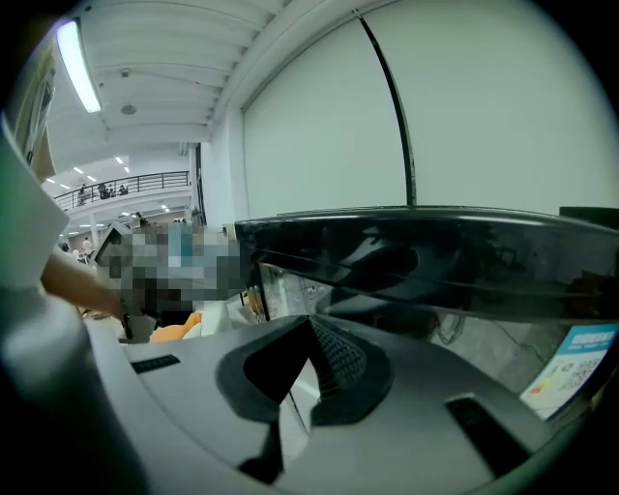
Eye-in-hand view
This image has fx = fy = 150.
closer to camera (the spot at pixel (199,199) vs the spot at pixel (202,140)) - the spot at pixel (202,140)
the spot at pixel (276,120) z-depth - 1.1 m
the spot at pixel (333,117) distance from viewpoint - 0.8 m
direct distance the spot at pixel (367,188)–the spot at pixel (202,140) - 3.1 m
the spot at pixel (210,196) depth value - 2.4 m
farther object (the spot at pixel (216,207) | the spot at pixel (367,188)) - the spot at pixel (216,207)
